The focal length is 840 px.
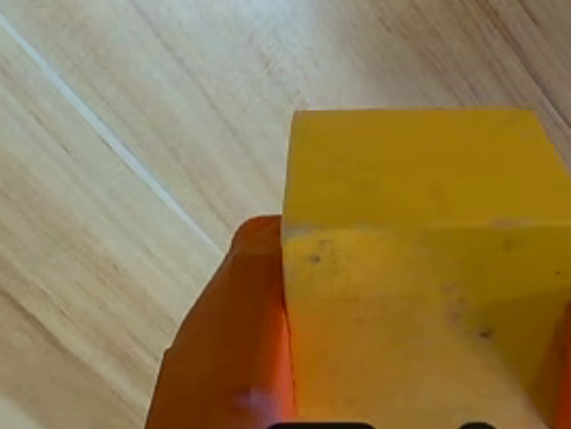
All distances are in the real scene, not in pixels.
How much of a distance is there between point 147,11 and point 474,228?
0.12 metres

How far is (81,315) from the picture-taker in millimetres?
250

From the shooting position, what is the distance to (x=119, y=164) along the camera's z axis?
0.22m

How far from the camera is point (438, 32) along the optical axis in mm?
193

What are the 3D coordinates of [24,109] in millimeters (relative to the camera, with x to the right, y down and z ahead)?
(-65, -27, 218)

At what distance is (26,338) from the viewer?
0.26 metres

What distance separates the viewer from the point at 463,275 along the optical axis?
113 millimetres

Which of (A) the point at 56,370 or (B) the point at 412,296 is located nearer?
(B) the point at 412,296

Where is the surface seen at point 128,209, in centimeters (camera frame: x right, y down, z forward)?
(-4.1, -0.2, 22.9)

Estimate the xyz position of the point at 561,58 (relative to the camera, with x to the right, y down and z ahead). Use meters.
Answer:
(0.066, -0.037, 0.191)

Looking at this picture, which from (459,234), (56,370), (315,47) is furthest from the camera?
(56,370)

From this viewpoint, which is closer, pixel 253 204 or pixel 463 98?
pixel 463 98

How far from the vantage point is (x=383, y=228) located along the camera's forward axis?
11.1 cm

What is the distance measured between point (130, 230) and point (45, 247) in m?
0.03

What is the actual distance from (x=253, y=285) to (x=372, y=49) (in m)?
0.10

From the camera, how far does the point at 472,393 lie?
0.412ft

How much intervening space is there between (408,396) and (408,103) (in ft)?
0.31

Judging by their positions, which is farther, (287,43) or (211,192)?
(211,192)

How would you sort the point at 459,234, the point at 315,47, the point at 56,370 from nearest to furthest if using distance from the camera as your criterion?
the point at 459,234
the point at 315,47
the point at 56,370

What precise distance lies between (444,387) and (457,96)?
95 millimetres

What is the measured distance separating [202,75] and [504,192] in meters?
0.11

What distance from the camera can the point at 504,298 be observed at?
11.5 cm

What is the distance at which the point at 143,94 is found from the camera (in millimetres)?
211
